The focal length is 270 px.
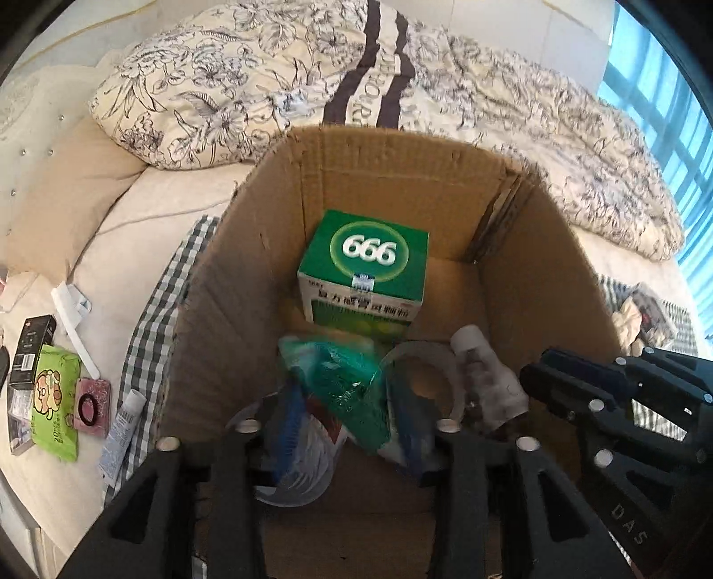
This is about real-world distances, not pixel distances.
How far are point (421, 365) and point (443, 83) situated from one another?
0.645 m

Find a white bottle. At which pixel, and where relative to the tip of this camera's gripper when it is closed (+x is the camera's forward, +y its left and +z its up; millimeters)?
(481, 370), offset (70, -111, -18)

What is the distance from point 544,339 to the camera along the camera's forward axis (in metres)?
0.173

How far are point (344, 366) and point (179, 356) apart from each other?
0.065 meters

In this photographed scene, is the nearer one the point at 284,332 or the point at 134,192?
the point at 284,332

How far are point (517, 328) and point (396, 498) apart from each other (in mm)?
179

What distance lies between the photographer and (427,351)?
0.242m

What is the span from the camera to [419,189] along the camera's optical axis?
221mm

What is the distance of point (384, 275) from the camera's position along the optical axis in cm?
19.3

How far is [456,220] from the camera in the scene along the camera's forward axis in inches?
9.72

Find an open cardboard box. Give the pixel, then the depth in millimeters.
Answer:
[250, 290], 157 millimeters

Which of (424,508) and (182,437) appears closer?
(182,437)

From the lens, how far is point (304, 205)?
23.5 cm

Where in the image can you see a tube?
(123, 428)

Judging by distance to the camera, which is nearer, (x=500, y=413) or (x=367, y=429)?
(x=367, y=429)

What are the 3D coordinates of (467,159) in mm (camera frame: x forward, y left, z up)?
(189, -101, 122)

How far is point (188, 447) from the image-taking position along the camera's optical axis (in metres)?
0.066

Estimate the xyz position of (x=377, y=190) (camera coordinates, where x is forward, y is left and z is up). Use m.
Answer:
(0.227, -0.028, 0.101)

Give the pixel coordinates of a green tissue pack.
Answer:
(56, 401)

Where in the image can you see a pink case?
(92,408)

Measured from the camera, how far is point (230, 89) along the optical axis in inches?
14.81

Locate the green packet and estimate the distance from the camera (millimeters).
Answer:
(343, 383), 107 millimeters

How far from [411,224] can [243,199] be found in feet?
0.562
